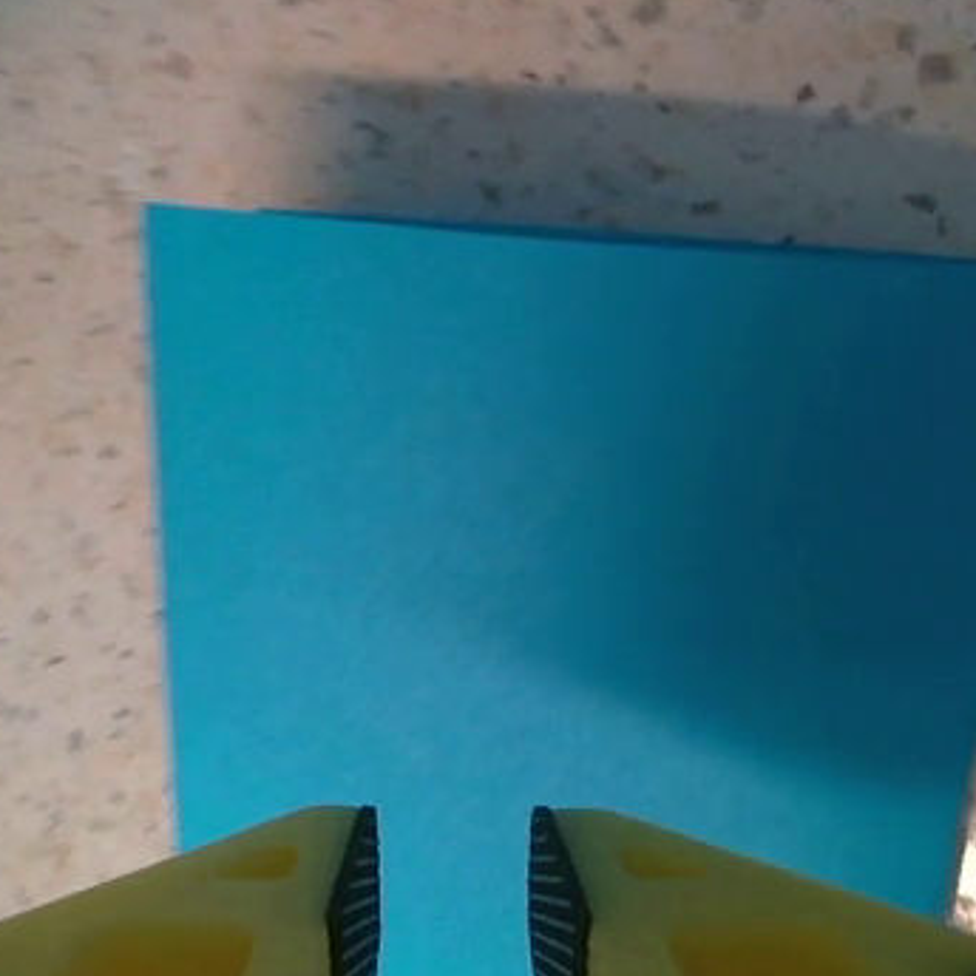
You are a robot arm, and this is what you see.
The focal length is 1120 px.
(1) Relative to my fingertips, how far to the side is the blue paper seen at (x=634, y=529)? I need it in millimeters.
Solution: The side offset from the fingertips to the blue paper seen at (x=634, y=529) works out to 18 mm to the right.
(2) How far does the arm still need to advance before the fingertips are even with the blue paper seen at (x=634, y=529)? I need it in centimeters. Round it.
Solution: The forward offset of the blue paper seen at (x=634, y=529) from the gripper's fingertips along the approach axis is 3 cm.
